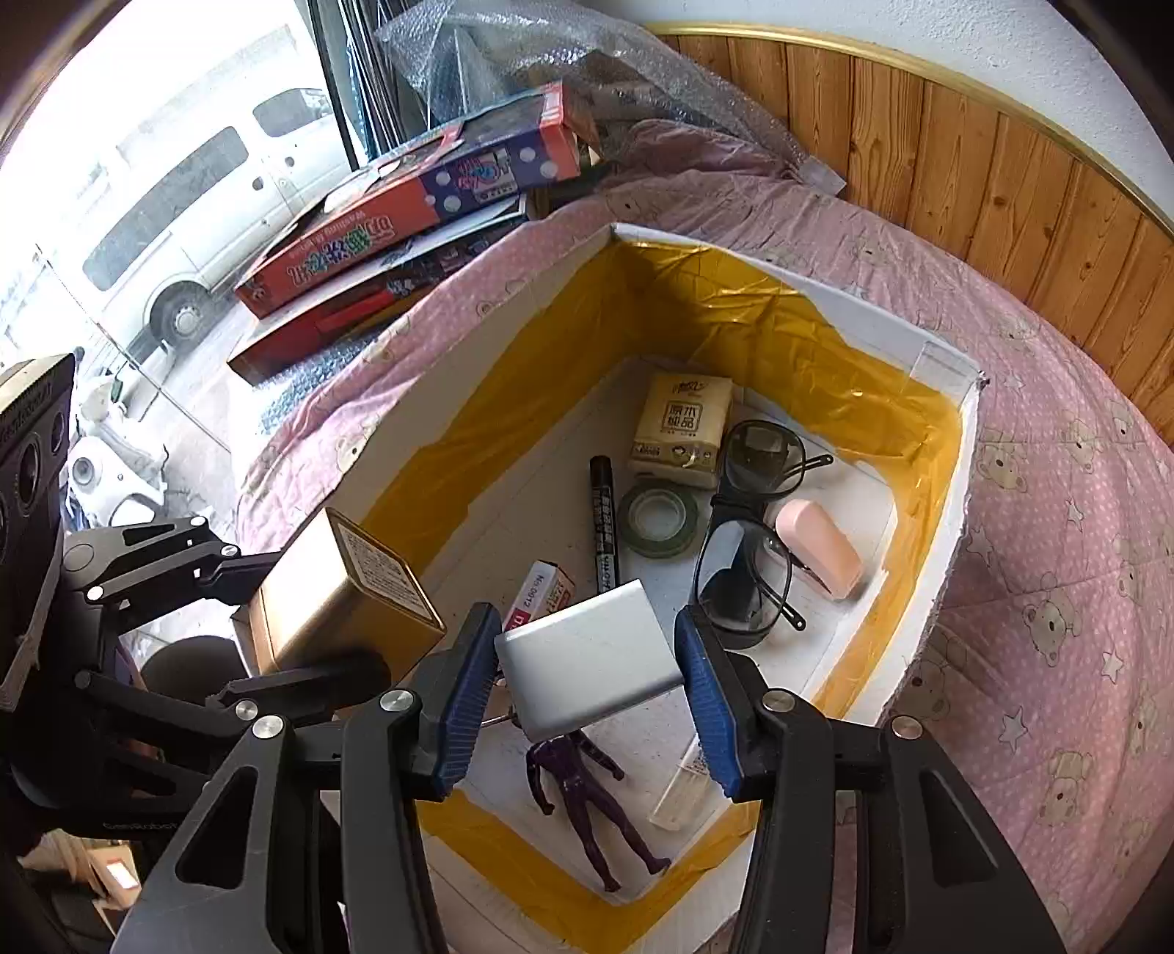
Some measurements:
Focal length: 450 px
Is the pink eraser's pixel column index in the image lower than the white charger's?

No.

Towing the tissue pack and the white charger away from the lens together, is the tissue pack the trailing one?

No.

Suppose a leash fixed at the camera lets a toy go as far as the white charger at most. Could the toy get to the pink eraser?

No.

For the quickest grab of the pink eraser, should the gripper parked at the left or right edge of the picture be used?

Right.

